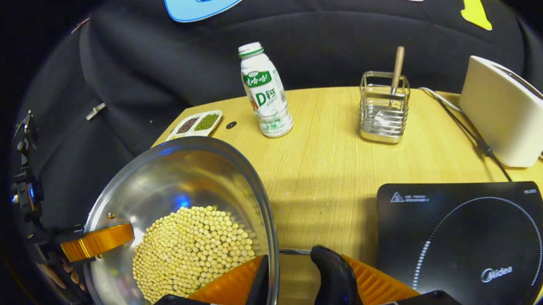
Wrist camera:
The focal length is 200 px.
Measured from the camera, the farther of pixel (180, 247) and the white bottle at (266, 91) is the white bottle at (266, 91).
Measured from the camera, the farther of the steel pot at (177, 192) and the black induction cooktop at (459, 241) is the steel pot.
Measured from the camera, the farther of the black handle at (332, 299) and the wooden table at (331, 155) is the wooden table.
Measured from the camera, the farther of pixel (418, 217) and pixel (423, 124) is pixel (423, 124).
Measured from the camera, the farther of pixel (168, 154) and pixel (235, 144) is pixel (235, 144).
Measured from the camera, the farther of pixel (370, 65) and pixel (449, 130) is pixel (370, 65).
